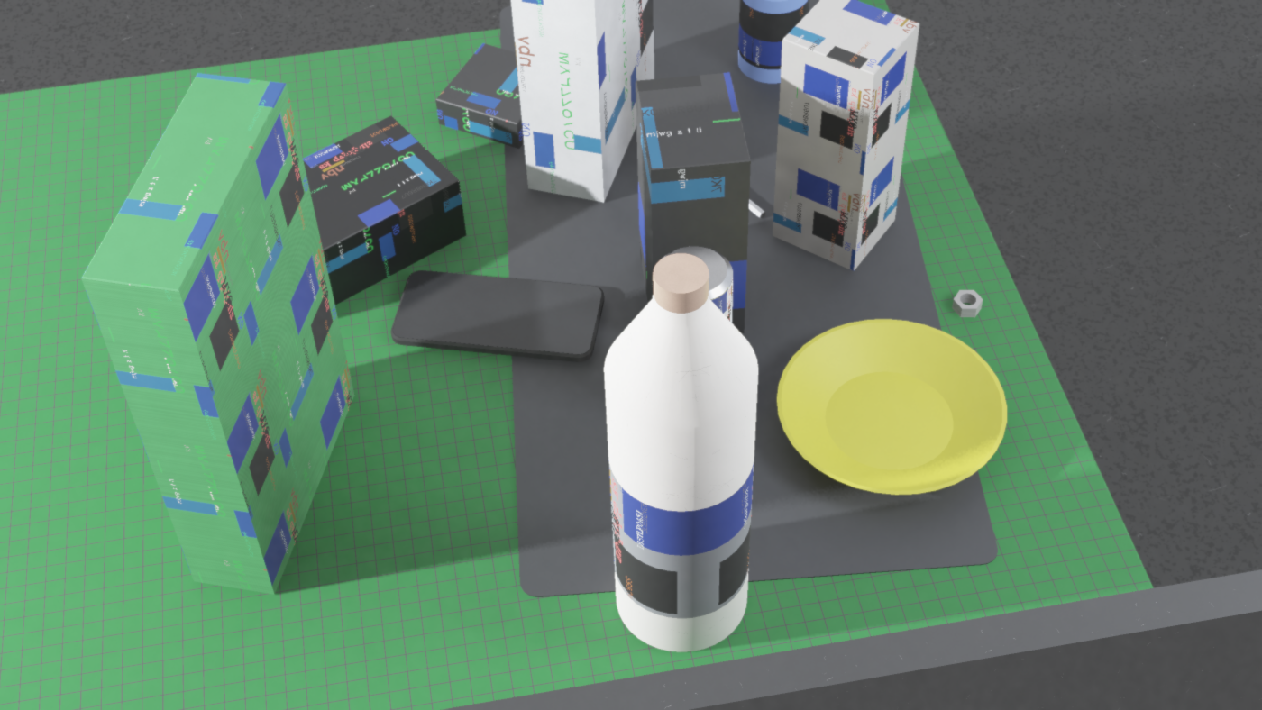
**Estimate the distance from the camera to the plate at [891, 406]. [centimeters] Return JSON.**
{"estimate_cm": 127}

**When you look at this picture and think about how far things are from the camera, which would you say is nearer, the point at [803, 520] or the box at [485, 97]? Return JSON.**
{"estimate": "point at [803, 520]"}

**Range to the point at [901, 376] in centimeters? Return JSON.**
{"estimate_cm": 129}

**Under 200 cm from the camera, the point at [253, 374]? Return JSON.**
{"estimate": true}

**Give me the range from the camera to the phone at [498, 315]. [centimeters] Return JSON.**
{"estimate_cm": 134}

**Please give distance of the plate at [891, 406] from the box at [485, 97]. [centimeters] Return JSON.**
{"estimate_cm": 45}

